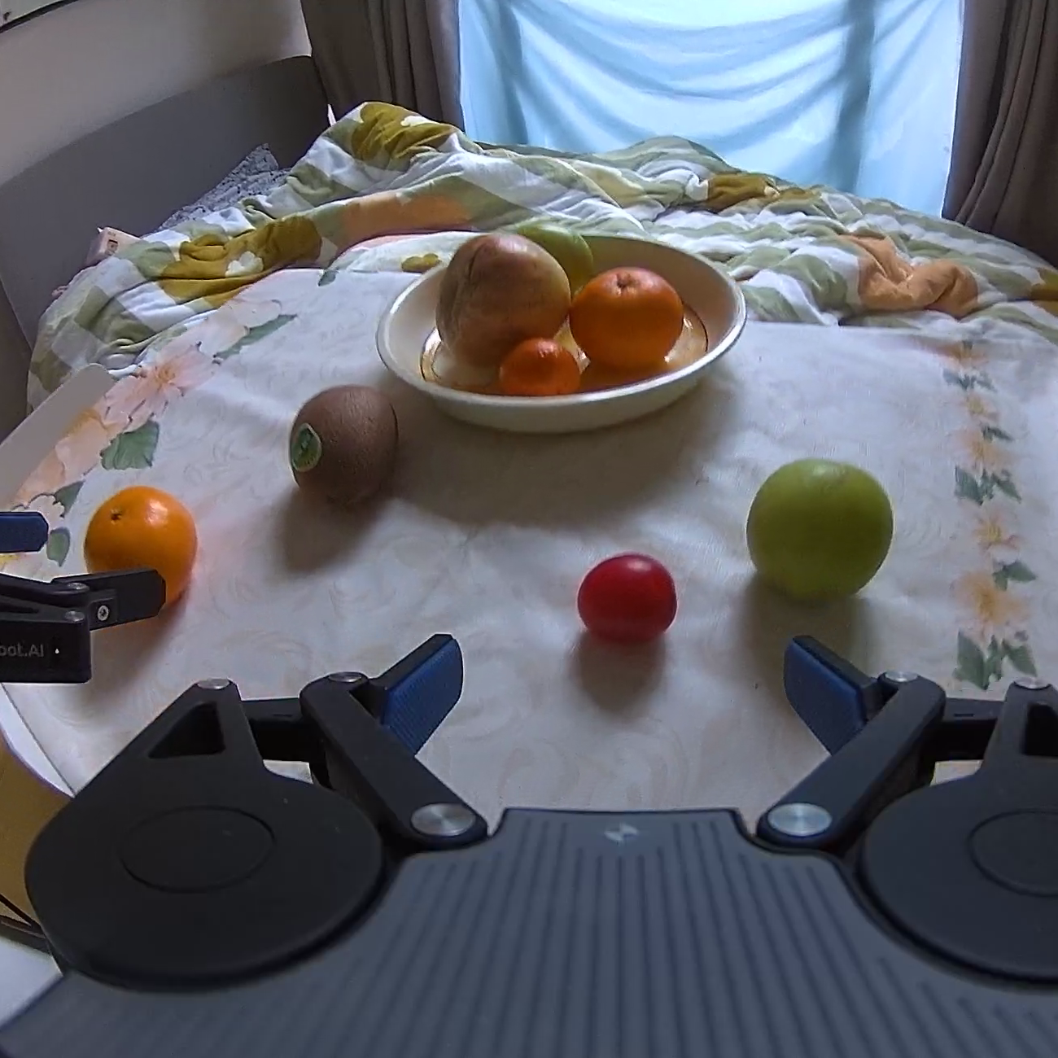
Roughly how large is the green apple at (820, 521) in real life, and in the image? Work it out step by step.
Physical size ≈ 4.8 cm
Edges: (806, 600), (831, 461)
Size in the image = √((831 − 806)² + (600 − 461)²) = 141 px
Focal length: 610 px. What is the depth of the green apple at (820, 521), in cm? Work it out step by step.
Distance = focal length × physical size / size in the image = 610 × 4.8 / 141 = 20.8 cm
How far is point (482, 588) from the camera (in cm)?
22.1
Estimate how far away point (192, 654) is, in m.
0.196
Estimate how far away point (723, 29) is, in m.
1.120
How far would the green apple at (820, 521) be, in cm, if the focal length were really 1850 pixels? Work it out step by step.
Distance = focal length × physical size / size in the image = 1850 × 4.8 / 141 = 63.0 cm
